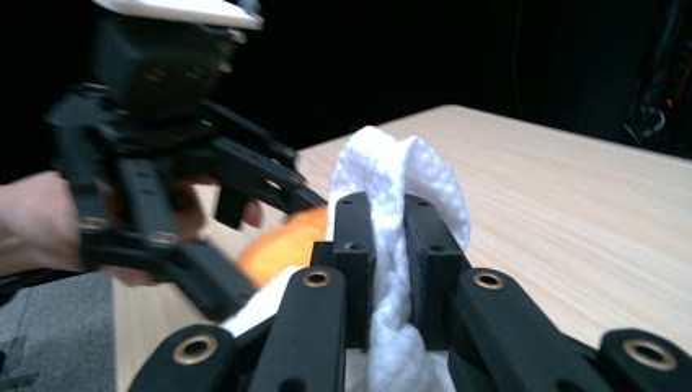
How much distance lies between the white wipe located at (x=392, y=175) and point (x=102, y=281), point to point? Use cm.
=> Around 165.2 centimetres.
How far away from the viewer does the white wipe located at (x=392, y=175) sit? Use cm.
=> Somewhere near 9.4 centimetres.
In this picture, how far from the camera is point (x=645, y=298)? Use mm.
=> The camera is 251 millimetres from point (x=645, y=298).
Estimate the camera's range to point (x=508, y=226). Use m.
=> It's 0.340 metres away.
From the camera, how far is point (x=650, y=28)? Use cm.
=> The depth is 128.7 centimetres.
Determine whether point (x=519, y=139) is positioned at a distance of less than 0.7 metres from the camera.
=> yes
